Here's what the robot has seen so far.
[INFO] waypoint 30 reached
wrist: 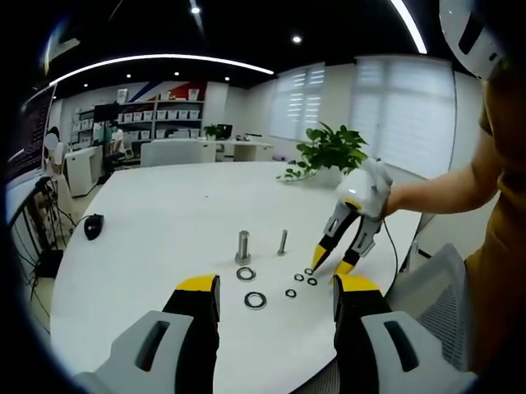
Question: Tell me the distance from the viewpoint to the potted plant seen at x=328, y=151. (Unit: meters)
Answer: 0.87

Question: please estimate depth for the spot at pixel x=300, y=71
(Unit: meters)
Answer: 2.95

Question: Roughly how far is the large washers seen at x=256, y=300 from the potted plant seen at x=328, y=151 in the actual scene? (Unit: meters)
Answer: 0.83

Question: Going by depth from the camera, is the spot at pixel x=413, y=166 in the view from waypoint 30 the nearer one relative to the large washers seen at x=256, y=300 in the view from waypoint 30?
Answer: No.

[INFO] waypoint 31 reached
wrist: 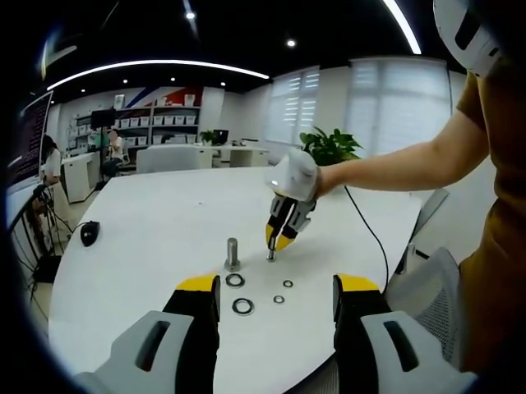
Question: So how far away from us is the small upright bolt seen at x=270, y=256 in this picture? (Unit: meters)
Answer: 0.36

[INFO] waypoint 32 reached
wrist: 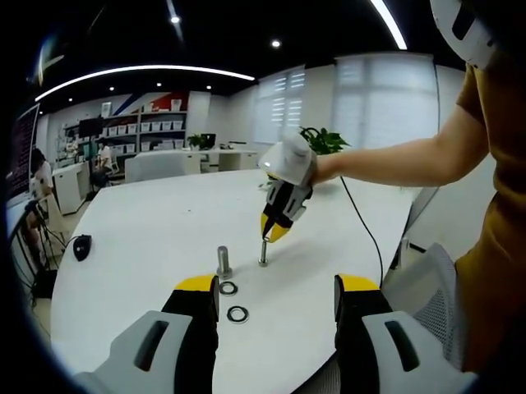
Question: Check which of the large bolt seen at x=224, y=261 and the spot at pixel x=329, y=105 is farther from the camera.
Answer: spot at pixel x=329, y=105

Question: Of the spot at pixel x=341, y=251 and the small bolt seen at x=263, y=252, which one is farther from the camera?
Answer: spot at pixel x=341, y=251

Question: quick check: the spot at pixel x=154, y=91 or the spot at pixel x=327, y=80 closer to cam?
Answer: spot at pixel x=327, y=80

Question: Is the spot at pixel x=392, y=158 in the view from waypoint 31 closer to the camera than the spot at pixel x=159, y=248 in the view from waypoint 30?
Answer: Yes.

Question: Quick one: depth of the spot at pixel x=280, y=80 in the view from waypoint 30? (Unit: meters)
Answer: 3.47

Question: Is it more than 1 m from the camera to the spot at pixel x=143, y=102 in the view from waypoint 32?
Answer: Yes.

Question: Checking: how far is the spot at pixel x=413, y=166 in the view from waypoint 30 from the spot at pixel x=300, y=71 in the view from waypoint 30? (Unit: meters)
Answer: 2.95

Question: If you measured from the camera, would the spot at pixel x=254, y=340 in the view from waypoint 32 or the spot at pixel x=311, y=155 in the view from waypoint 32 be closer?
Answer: spot at pixel x=254, y=340 in the view from waypoint 32

